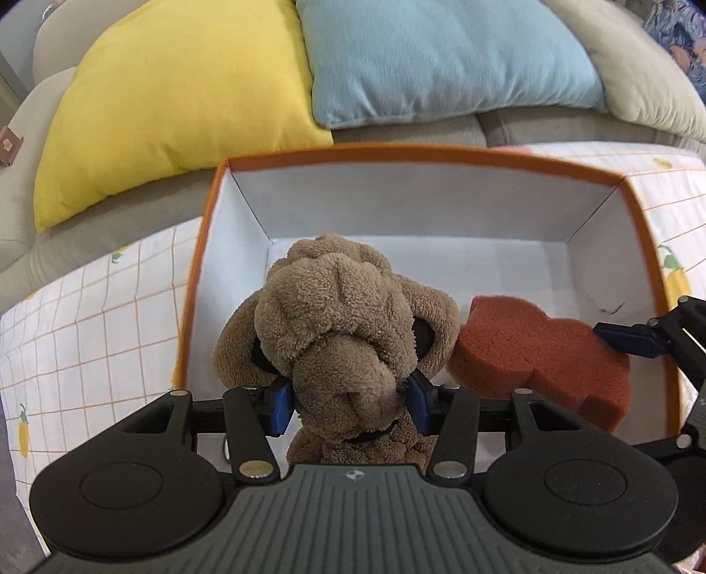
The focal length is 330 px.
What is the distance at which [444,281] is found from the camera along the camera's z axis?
10.40 inches

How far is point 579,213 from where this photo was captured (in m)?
0.218

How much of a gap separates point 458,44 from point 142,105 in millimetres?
335

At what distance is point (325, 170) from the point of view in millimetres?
194

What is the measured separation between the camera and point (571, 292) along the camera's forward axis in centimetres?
25.4

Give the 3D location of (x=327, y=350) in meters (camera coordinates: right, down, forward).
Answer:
(-0.009, 0.019, 0.111)

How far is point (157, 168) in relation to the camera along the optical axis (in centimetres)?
27.6

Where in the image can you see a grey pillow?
(640, 66)

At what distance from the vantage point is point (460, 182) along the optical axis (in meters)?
0.203

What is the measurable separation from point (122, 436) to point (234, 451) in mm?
30

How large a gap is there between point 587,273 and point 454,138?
21.2cm

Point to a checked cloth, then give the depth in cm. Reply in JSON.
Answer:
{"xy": [97, 318], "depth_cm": 27.2}

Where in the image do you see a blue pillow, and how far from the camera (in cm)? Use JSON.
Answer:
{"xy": [441, 58], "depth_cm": 26.1}

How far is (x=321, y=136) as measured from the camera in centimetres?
29.1

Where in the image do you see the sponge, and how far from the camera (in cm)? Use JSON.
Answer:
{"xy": [538, 358], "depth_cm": 15.7}

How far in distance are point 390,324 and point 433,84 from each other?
0.907 ft

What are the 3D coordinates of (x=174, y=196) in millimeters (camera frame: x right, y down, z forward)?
(-203, -111, 319)

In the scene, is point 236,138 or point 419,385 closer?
point 419,385

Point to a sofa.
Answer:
[27,133]

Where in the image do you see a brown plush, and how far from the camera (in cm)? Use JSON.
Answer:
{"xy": [340, 327], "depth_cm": 11.2}

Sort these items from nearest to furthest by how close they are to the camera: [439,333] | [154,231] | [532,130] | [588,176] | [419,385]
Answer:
[419,385], [439,333], [588,176], [154,231], [532,130]

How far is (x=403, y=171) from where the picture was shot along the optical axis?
0.194 meters

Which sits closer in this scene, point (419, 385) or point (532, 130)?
point (419, 385)
